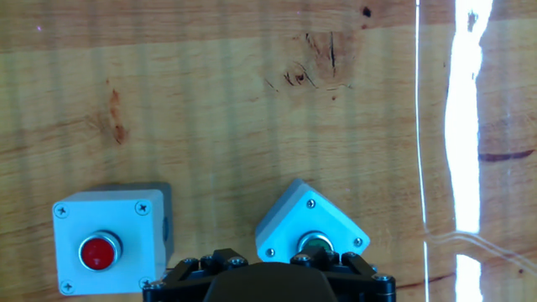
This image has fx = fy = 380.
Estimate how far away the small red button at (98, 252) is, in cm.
26.5
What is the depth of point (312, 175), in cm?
38.9
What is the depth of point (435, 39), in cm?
38.5
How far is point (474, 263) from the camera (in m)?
0.413
